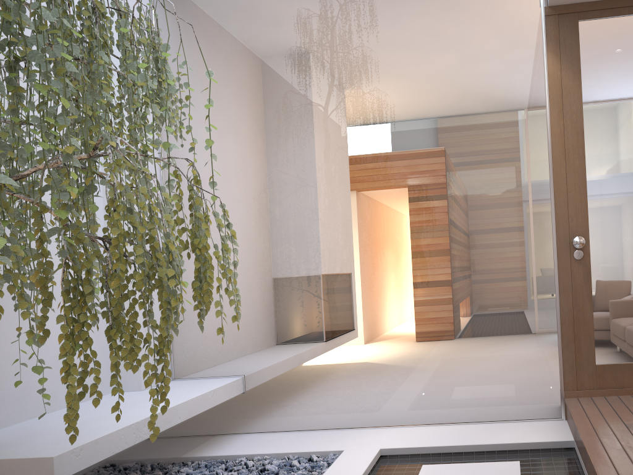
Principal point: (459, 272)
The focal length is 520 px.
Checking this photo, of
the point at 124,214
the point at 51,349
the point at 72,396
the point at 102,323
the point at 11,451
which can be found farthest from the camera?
the point at 102,323

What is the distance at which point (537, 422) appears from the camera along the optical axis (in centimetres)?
326

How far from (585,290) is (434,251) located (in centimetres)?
99

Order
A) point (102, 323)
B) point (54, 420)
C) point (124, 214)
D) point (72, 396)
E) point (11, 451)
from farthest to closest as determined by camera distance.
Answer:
point (102, 323) → point (54, 420) → point (11, 451) → point (124, 214) → point (72, 396)

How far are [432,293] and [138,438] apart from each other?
67.9 inches

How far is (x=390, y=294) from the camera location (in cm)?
337

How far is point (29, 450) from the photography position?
211cm

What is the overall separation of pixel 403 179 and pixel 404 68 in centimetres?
71

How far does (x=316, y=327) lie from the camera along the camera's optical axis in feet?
11.2

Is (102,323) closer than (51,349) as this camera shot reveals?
No

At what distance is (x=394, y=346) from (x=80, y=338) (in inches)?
84.2

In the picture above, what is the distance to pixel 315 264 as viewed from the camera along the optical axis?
3.41 m

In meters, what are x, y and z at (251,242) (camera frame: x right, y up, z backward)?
(-1.40, 0.20, -3.44)

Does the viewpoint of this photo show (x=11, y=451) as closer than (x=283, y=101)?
Yes

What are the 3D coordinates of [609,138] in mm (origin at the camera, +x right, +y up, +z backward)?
(902, 839, -3245)

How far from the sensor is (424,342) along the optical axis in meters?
3.35

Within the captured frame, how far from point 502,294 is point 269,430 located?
1769 mm

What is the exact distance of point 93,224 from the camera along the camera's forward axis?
4.87ft

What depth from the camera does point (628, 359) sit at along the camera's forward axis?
10.7ft

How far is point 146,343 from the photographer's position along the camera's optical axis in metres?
1.40

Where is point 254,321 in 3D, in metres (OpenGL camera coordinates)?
(-1.38, -0.32, -3.45)

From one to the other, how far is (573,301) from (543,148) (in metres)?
0.99

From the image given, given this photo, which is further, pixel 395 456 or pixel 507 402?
pixel 507 402
